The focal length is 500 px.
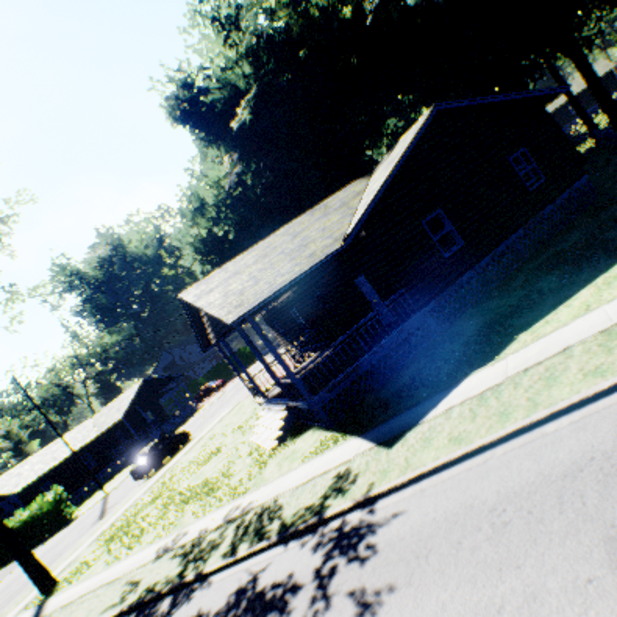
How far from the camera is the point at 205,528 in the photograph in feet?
48.0

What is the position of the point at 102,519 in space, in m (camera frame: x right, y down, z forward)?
(-12.14, 12.58, 30.88)

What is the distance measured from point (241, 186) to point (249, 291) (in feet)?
54.2

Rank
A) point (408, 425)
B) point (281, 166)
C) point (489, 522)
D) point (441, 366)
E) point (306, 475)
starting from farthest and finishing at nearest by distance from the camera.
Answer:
point (281, 166)
point (441, 366)
point (306, 475)
point (408, 425)
point (489, 522)

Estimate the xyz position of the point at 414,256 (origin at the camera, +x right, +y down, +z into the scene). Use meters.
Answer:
(3.77, -1.80, 17.31)

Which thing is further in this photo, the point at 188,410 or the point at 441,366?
the point at 188,410

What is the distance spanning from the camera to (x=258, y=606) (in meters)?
8.74

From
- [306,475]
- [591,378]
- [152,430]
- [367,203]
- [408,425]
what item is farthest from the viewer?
[152,430]

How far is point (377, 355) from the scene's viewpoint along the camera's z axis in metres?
16.4

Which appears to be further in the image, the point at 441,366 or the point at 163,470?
the point at 163,470

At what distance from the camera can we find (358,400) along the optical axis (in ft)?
52.6

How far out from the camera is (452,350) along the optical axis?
46.7ft

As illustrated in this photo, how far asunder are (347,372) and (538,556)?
10576mm

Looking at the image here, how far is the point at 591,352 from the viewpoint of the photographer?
27.9 feet

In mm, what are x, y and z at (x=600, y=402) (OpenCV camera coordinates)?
(4428, 1424, 7223)

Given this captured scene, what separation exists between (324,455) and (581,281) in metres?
8.12

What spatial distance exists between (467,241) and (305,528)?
12.0 metres

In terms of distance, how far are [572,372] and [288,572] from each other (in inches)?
244

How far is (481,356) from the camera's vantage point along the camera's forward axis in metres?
12.1

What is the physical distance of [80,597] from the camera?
56.0 feet

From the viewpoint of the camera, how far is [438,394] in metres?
11.8

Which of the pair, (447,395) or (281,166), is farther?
(281,166)

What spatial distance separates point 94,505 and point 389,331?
3338 cm
